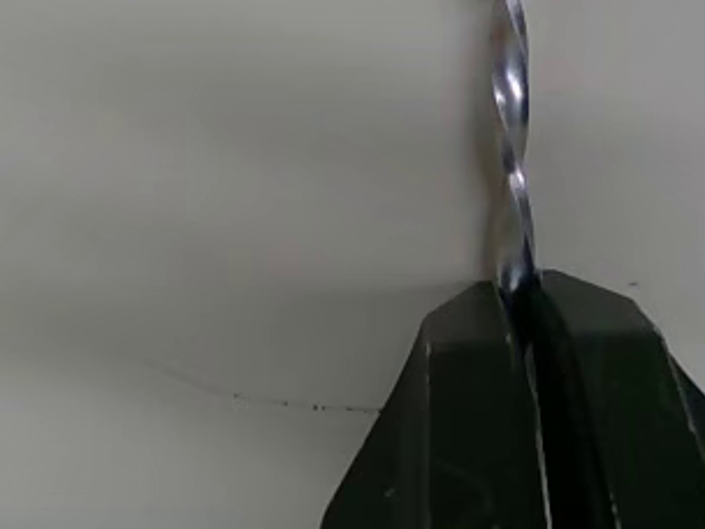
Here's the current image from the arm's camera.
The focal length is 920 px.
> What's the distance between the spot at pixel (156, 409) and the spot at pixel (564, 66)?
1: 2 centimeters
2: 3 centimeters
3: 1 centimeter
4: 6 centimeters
4
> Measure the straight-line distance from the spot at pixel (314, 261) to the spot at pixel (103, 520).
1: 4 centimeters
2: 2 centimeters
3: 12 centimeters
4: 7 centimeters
1
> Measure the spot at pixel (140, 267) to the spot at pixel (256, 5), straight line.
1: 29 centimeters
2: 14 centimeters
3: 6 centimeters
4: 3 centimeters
4
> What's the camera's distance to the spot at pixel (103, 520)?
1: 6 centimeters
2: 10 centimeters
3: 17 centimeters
2
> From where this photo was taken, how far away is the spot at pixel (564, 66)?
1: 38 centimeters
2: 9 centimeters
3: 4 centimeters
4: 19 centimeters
2
